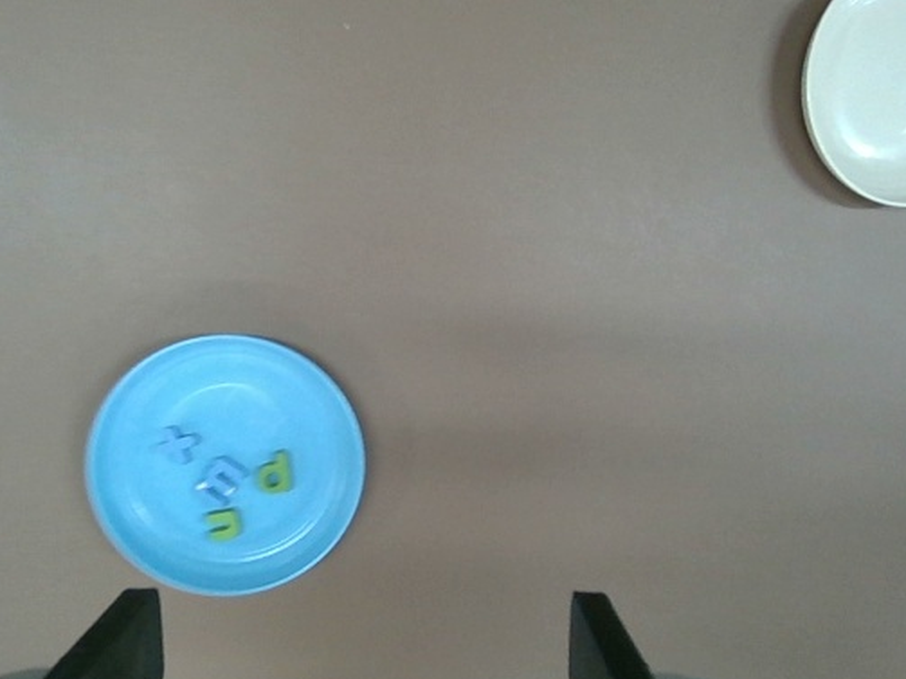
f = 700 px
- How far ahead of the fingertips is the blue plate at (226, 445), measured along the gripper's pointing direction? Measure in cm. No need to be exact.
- 37 cm
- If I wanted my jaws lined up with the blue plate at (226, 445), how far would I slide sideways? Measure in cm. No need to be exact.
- 13 cm left
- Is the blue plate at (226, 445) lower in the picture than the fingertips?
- no
